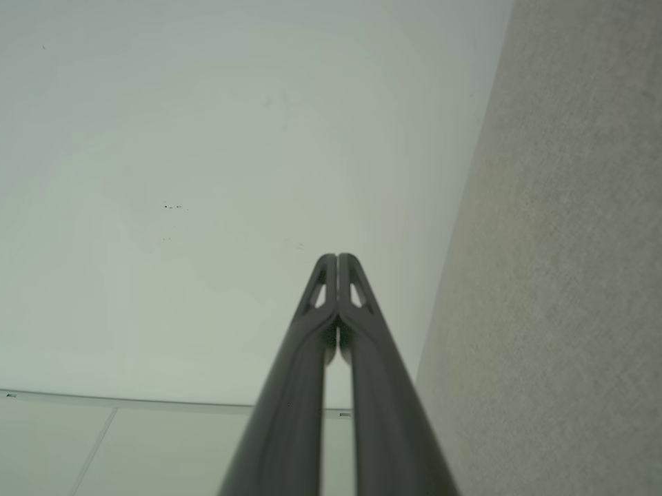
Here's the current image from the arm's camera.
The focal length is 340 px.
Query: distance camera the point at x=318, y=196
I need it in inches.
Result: 24.9 inches
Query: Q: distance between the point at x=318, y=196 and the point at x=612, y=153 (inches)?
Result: 19.7 inches
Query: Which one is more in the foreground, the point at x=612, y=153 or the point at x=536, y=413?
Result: the point at x=612, y=153
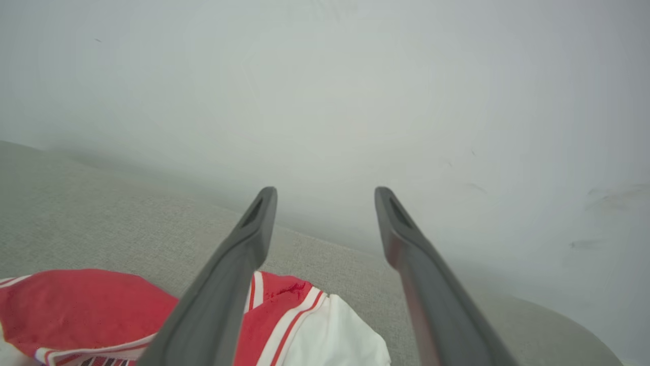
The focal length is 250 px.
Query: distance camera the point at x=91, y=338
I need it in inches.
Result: 7.0 inches
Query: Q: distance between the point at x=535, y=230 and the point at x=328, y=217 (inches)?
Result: 13.4 inches
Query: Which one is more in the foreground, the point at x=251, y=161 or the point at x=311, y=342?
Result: the point at x=311, y=342
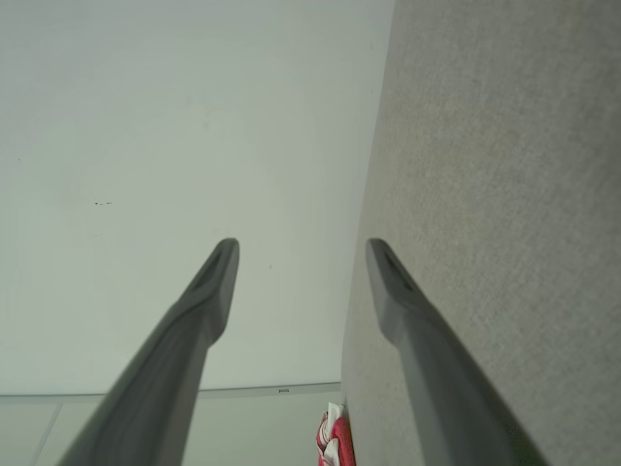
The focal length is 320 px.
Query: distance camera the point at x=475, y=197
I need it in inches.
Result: 7.2 inches
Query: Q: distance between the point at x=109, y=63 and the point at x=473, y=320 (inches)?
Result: 24.1 inches
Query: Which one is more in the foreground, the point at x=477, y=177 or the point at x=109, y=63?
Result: the point at x=477, y=177
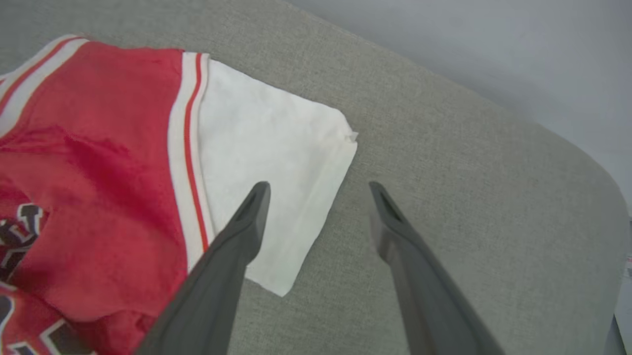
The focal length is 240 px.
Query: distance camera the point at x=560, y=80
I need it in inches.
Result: 11.5 inches
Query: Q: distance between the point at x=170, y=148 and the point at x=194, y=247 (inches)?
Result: 2.8 inches
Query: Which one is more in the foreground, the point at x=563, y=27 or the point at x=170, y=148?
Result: the point at x=170, y=148
